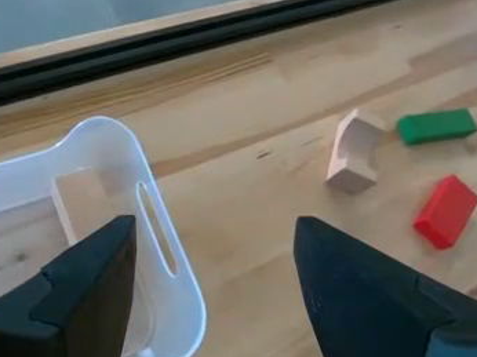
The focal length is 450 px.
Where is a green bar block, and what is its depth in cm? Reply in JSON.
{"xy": [432, 127], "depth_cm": 40.6}
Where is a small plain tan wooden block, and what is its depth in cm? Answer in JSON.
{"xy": [352, 175], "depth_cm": 35.2}
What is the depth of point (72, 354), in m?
0.063
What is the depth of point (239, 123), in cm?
37.6
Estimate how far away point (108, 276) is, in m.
0.078
